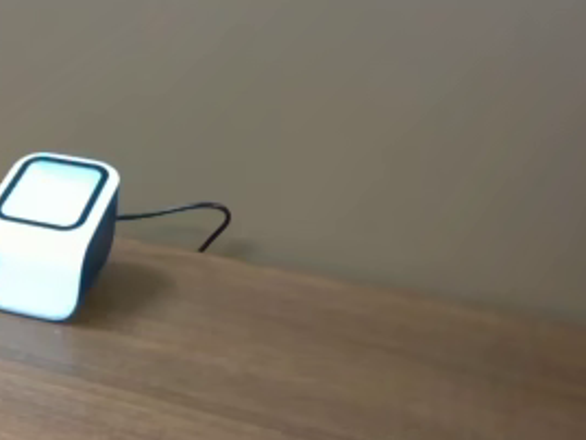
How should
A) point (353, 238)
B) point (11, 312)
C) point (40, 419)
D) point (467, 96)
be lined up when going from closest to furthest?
point (40, 419), point (11, 312), point (467, 96), point (353, 238)

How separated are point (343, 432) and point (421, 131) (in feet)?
0.882

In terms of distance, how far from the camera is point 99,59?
607mm

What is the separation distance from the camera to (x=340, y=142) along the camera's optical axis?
2.010ft

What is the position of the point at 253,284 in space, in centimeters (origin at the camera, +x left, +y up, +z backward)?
(3.4, -5.4, -60.0)

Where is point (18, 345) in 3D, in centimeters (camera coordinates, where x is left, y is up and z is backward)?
(18.4, -8.4, -44.9)

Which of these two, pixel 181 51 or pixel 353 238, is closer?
pixel 181 51

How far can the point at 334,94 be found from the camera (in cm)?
60.0

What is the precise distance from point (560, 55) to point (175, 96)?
294 mm

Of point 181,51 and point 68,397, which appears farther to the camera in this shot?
point 181,51

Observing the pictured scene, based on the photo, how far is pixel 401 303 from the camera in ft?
2.027

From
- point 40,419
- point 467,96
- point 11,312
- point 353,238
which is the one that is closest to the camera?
point 40,419

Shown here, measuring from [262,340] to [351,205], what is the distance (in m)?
0.165

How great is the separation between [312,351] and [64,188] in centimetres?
22.1

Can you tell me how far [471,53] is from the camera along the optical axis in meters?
0.582

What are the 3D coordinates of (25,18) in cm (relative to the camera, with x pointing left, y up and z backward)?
(23.5, 17.9, -59.9)

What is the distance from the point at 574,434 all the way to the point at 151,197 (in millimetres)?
377

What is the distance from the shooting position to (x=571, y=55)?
1.891 feet

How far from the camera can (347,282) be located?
638 mm

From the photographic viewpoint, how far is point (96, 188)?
0.525 m

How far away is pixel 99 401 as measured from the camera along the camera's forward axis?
1.351 ft

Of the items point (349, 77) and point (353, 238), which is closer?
point (349, 77)

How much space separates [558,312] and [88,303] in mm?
391
